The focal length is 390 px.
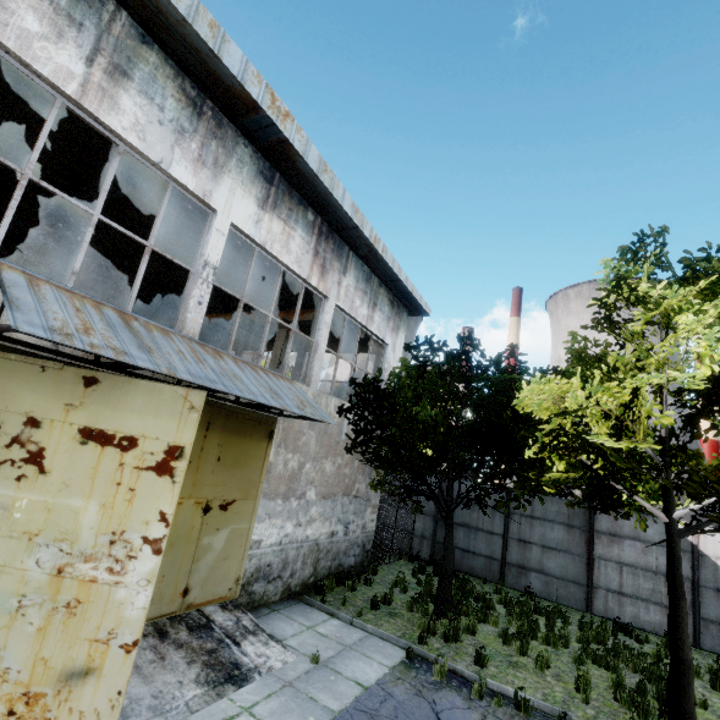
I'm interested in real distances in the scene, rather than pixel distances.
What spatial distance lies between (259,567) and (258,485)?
77.7 inches

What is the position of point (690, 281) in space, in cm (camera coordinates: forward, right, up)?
(950, 774, 185)

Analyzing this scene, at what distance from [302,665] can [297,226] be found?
9387 millimetres

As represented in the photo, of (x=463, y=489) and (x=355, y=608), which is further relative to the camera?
(x=463, y=489)

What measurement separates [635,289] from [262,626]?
1096 centimetres

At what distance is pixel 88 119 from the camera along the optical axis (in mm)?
5797

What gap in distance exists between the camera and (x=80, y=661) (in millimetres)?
4098

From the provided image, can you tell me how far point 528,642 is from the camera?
9676 mm

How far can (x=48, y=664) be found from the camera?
13.3ft

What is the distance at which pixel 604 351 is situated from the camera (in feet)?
35.4

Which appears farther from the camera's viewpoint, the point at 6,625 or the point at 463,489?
the point at 463,489

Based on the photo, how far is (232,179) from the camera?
8.02m

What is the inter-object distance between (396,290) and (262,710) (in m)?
12.0

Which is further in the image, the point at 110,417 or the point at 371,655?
the point at 371,655

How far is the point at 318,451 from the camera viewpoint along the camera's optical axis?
10.9 meters

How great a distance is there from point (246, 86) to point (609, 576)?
18.2 metres

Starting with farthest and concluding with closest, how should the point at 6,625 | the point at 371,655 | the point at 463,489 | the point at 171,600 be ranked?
1. the point at 463,489
2. the point at 371,655
3. the point at 171,600
4. the point at 6,625

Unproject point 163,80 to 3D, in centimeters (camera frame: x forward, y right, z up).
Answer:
(665, -342, 484)

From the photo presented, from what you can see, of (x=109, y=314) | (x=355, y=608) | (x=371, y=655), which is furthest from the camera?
(x=355, y=608)

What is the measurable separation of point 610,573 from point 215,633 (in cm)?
1372

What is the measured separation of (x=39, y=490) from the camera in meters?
4.41

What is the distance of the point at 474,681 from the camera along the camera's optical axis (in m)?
7.40

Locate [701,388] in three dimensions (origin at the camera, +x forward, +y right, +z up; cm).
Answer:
(773, 651, -54)
